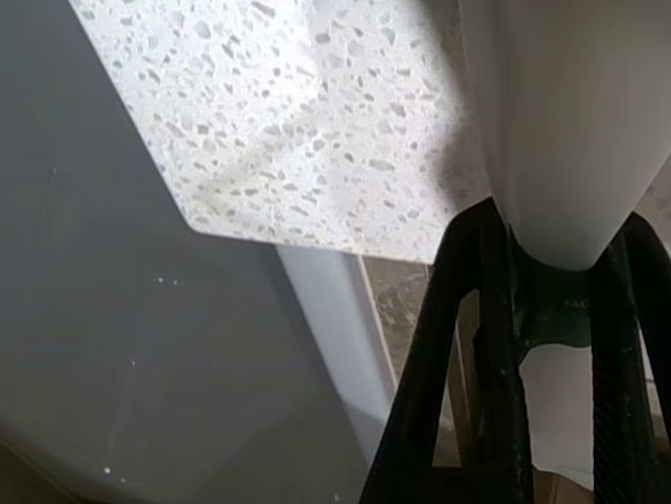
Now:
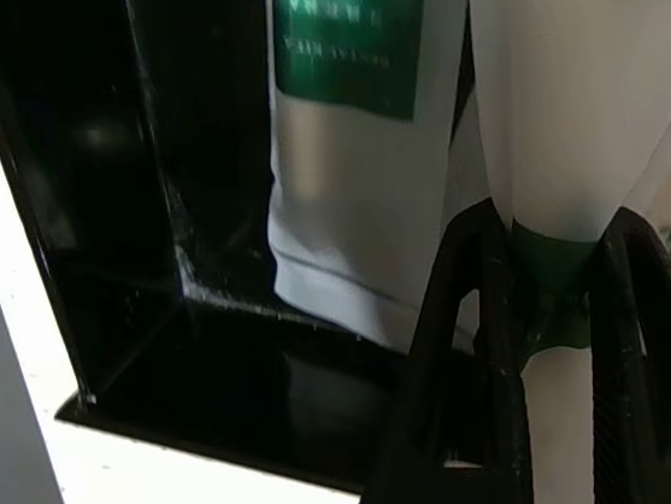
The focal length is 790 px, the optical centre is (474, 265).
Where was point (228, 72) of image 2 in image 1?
out of view
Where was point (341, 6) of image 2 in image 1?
out of view
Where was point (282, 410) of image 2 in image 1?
out of view
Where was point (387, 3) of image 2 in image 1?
out of view
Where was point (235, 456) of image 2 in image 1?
out of view
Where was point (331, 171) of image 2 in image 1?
out of view
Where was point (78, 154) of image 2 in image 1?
out of view
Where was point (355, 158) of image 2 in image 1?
out of view
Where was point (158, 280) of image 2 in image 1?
out of view
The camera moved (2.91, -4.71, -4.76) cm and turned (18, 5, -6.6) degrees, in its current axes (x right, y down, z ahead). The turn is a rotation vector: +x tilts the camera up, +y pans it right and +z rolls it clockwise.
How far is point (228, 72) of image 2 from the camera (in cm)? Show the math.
Same point in image 1: out of view, so can't triangulate
Estimated depth ~ 16.0 cm
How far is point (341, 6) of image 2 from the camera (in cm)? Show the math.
Same point in image 1: out of view, so can't triangulate
Estimated depth ~ 12.9 cm
